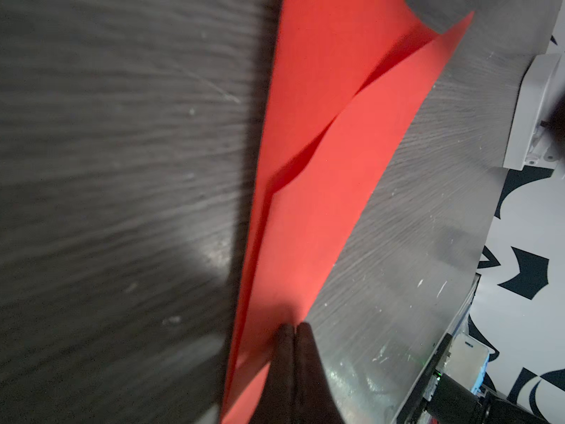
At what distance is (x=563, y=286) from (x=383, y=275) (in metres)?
0.59

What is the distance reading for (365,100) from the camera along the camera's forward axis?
0.245 feet

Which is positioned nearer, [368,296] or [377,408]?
[368,296]

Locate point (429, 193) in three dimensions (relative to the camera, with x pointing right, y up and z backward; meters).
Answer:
(0.106, 0.013, -0.166)

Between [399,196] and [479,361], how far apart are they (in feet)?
1.77

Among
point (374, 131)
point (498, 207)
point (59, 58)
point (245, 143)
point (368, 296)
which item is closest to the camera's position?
point (59, 58)

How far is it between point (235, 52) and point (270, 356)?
0.314 ft

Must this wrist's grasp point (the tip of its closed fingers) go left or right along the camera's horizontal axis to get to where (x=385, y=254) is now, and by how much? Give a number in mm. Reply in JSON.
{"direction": "right", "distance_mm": 61}

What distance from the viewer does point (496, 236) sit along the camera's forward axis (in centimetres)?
52.0

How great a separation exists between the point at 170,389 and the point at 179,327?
1.9 centimetres

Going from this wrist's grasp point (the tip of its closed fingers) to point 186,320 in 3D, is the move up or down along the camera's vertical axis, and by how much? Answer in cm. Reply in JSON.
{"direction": "up", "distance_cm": 1.9}

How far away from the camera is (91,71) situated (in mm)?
41

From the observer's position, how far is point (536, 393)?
542 mm

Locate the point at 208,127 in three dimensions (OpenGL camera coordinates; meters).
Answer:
(-0.017, 0.019, -0.055)

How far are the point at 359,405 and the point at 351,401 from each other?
0.080ft

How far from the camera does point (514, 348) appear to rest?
55.3 cm

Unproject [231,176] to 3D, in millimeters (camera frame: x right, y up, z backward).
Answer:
(-13, 9, -63)

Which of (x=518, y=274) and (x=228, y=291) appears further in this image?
(x=518, y=274)

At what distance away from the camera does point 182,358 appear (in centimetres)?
7.1

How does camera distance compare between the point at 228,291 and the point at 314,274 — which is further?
the point at 314,274

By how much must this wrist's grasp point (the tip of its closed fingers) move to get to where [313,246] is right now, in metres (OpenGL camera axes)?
(0.008, 0.036, 0.008)

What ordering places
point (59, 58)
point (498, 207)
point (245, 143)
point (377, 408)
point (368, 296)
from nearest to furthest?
point (59, 58), point (245, 143), point (368, 296), point (377, 408), point (498, 207)

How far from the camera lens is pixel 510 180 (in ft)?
1.56

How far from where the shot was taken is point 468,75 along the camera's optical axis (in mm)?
152

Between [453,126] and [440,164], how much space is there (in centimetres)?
2.6

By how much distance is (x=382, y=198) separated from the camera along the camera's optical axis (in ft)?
0.40

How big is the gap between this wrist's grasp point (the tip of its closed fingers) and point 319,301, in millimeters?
23
